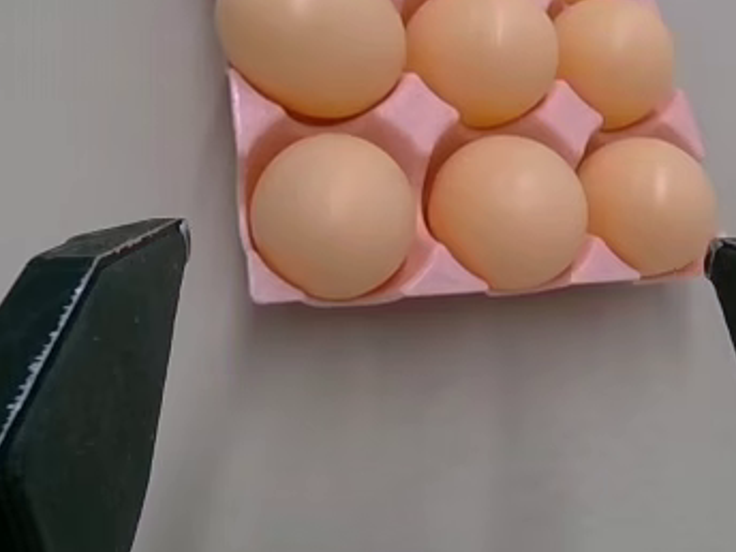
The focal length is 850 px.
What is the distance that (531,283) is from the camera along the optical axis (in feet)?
0.68

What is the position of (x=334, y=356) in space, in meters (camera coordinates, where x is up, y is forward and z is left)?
(-0.020, 0.218, 0.008)

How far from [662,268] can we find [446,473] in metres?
0.08

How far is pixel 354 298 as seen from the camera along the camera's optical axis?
0.664 feet

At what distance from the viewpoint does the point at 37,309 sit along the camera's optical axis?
0.07 metres

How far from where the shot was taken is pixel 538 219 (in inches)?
7.93

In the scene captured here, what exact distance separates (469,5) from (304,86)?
0.05 m

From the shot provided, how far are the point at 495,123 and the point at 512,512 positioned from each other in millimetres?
99

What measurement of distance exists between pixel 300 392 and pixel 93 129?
8.7 cm

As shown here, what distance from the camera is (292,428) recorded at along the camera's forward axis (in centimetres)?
20.7

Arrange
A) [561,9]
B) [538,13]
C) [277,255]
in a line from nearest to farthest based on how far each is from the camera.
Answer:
[277,255], [538,13], [561,9]

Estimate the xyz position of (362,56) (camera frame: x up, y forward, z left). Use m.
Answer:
(0.053, 0.201, 0.001)

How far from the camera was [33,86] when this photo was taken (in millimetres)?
219

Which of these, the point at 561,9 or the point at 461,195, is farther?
the point at 561,9

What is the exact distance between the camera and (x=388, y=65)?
0.675 feet

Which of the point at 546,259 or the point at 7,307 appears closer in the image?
the point at 7,307

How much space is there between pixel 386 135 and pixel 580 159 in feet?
0.20

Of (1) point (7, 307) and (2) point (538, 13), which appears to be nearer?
(1) point (7, 307)

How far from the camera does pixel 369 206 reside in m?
0.19

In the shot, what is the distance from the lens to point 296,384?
0.21m

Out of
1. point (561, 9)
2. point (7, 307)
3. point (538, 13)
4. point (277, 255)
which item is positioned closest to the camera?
point (7, 307)

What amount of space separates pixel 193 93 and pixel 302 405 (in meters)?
0.09

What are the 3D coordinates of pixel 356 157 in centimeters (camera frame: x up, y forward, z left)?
(2.8, 19.4, 0.3)
